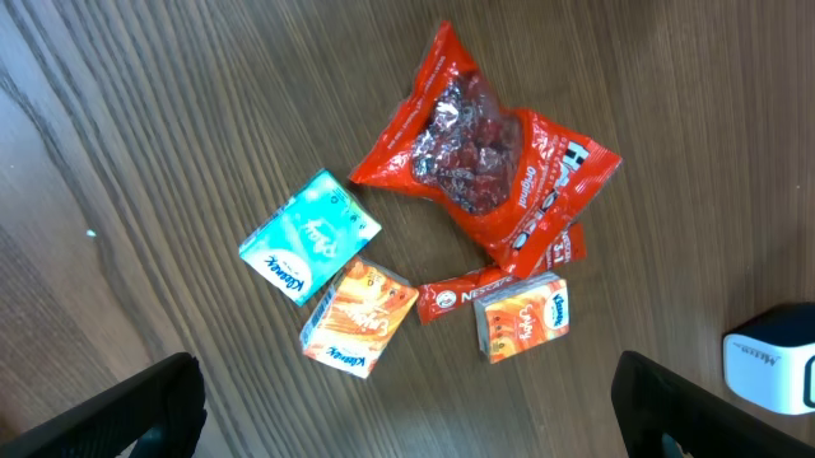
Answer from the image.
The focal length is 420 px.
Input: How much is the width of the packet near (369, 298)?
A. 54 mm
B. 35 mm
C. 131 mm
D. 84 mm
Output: A
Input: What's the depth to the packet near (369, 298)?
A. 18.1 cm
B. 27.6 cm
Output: B
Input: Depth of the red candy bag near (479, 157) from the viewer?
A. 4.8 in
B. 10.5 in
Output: B
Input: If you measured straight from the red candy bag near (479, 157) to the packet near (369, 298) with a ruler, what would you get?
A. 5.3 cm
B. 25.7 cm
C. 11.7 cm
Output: C
